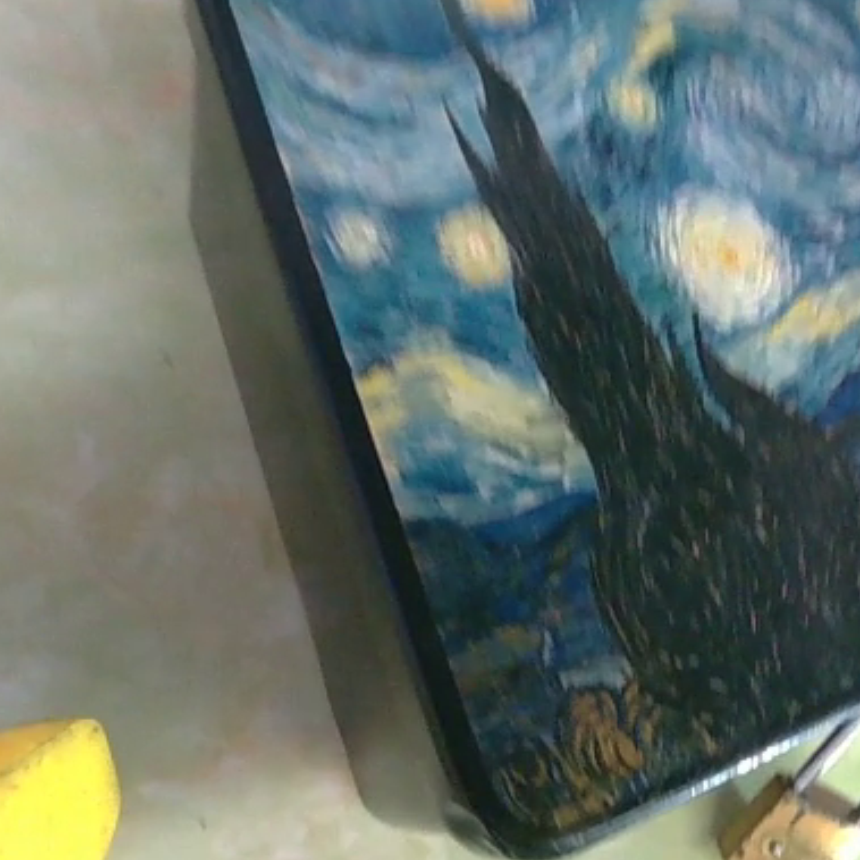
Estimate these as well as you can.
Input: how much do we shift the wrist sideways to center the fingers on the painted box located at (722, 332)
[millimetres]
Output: right: 32
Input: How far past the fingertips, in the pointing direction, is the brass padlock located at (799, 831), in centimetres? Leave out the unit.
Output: 7
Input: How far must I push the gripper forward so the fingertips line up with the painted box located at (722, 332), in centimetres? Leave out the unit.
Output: 9
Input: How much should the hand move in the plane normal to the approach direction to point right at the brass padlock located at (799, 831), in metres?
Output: right: 0.06 / down: 0.12
